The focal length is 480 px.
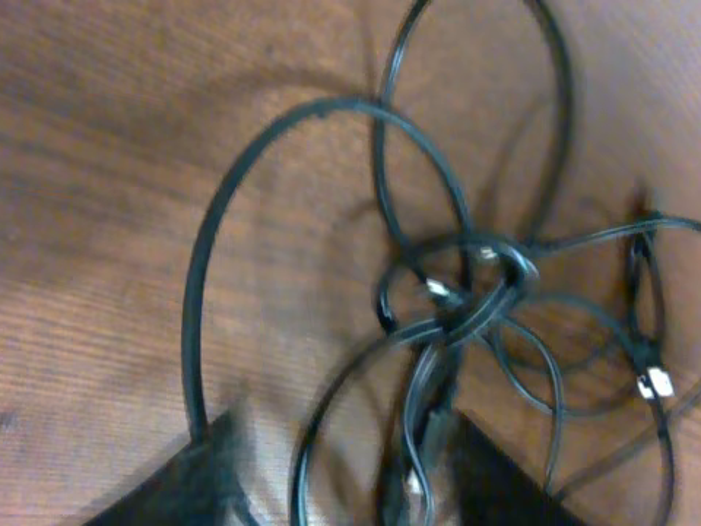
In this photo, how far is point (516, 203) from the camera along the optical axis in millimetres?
193

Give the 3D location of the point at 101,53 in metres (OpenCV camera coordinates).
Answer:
(-0.060, -0.051, 0.114)

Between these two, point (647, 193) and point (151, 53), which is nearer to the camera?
point (151, 53)

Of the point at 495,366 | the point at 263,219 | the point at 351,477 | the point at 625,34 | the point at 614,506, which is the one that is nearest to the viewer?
the point at 263,219

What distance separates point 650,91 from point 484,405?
18.3 cm

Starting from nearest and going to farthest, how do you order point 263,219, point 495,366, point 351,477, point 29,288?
point 29,288
point 263,219
point 351,477
point 495,366

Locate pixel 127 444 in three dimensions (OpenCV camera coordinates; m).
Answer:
(-0.058, 0.047, 0.123)

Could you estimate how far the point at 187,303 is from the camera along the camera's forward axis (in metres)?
0.13

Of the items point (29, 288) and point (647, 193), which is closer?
point (29, 288)

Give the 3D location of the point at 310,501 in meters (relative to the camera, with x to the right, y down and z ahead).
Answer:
(-0.013, 0.077, 0.153)

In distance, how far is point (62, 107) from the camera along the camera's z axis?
11.1 cm

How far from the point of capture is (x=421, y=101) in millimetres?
165

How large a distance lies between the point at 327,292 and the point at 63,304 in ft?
0.24

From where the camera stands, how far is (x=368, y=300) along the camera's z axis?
6.26 inches

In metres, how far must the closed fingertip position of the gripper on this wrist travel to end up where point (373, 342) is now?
0.07

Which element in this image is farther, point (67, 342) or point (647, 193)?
point (647, 193)

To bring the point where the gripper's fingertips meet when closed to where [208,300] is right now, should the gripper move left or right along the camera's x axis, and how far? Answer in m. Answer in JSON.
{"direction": "left", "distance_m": 0.039}

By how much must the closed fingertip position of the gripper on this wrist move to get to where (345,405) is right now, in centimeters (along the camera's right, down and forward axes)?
(-0.1, 1.3, 6.2)

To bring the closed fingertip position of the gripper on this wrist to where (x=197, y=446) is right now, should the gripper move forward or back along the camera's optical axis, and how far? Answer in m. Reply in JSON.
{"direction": "back", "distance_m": 0.021}

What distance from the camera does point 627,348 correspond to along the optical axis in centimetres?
24.6

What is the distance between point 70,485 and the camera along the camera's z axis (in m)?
0.12

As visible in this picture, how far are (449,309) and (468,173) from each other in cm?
5.2

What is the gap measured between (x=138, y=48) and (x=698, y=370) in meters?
0.34

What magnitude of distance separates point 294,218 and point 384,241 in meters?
0.03

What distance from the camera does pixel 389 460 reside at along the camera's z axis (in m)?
0.17

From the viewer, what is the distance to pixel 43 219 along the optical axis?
110mm

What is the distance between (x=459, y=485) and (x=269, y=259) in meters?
0.08
